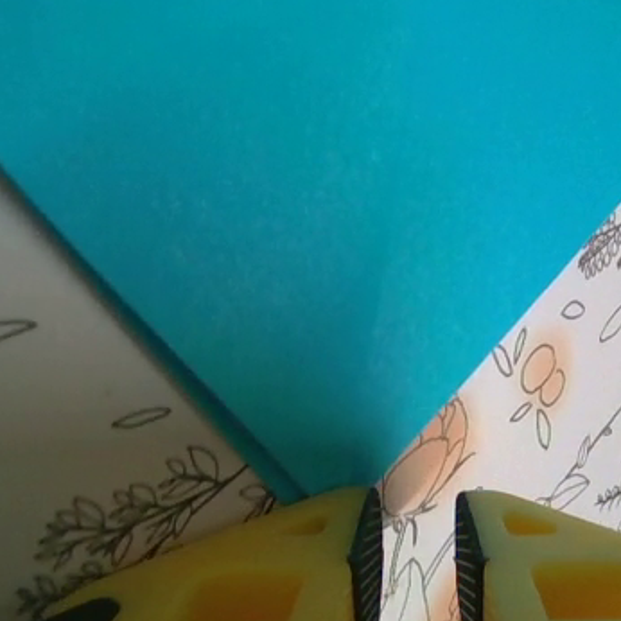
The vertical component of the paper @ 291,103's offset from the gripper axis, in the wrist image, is 5.5 centimetres up.
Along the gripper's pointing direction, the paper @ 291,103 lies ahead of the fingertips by 0.5 centimetres.
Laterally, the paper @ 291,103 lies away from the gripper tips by 1.4 centimetres left.
